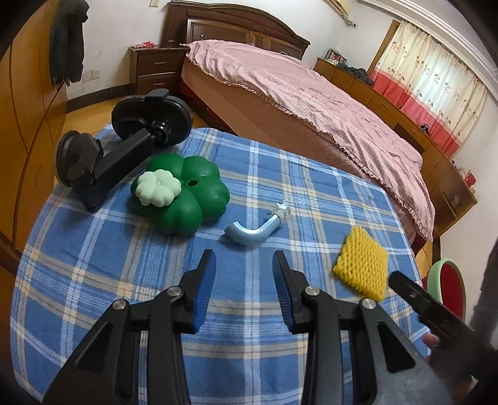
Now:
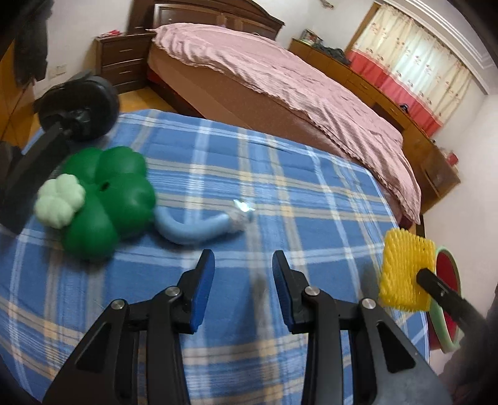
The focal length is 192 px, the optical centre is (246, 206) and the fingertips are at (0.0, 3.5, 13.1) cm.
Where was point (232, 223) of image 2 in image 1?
[280, 220]
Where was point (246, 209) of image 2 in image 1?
[287, 210]
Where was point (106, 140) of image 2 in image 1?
[177, 148]
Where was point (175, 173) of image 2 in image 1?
[236, 180]
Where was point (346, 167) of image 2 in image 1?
[363, 185]
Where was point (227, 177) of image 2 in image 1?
[274, 187]
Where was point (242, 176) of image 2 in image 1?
[284, 187]
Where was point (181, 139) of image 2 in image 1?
[237, 155]
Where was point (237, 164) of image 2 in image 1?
[280, 178]
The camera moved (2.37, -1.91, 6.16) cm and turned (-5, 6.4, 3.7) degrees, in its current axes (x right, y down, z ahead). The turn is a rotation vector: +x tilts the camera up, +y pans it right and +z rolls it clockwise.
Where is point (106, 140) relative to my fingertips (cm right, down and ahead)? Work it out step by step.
Same point in image 1: (177, 148)
Lens distortion: too large to triangulate
Estimated depth ≈ 15.0 cm
Right of the camera ≈ -14.5 cm
Down from the camera ≈ -6.8 cm
Offset = (right, down, depth) - fingertips = (-14.5, -6.8, 15.0) - (0.0, 3.5, 13.1) = (-14.5, -10.3, 1.9) cm
Between the fingers? no
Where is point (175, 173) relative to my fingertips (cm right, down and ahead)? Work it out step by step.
Same point in image 1: (236, 180)
Lens distortion: too large to triangulate
Estimated depth ≈ 15.9 cm
Right of the camera ≈ -6.3 cm
Down from the camera ≈ -2.9 cm
Offset = (right, down, depth) - fingertips = (-6.3, -2.9, 15.9) - (0.0, 3.5, 13.1) = (-6.3, -6.4, 2.8) cm
Between the fingers? no
